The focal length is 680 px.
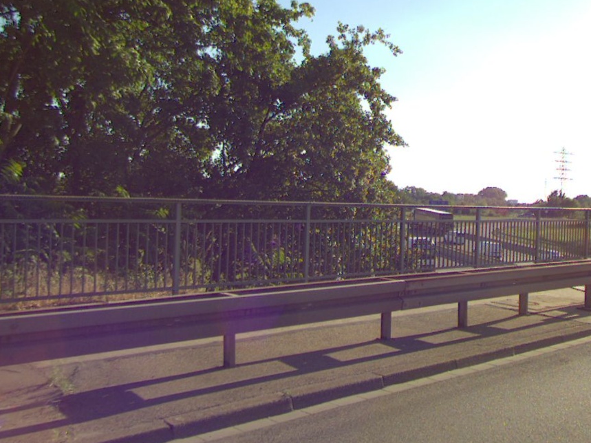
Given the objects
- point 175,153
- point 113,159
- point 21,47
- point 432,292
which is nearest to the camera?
point 432,292

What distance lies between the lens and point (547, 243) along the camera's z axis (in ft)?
50.6

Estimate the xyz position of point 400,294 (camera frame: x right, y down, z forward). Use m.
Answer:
(1.04, 0.70, 6.79)

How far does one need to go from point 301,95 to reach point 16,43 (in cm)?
620

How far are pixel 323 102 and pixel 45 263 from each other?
7861mm

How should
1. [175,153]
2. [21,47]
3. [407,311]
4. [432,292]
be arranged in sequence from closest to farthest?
1. [432,292]
2. [407,311]
3. [21,47]
4. [175,153]

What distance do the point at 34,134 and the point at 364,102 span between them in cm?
805

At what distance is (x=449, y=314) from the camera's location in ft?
27.9

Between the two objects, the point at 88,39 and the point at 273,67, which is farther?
the point at 273,67

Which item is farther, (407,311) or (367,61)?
(367,61)

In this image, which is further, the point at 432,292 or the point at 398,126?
the point at 398,126

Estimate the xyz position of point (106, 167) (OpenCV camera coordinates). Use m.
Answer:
(-3.56, -0.99, 13.05)

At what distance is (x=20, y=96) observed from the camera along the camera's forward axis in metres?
10.9

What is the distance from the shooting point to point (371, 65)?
562 inches

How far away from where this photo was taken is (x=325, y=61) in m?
15.0

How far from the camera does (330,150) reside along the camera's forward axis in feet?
47.7

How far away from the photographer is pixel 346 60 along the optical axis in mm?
13568

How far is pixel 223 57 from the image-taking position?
15.3 metres

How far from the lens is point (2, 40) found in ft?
31.1

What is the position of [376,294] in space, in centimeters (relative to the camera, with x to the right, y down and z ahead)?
(79, 68, 659)

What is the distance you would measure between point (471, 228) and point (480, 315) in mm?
5359

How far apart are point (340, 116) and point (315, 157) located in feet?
5.16

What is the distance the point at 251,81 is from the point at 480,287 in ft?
27.0
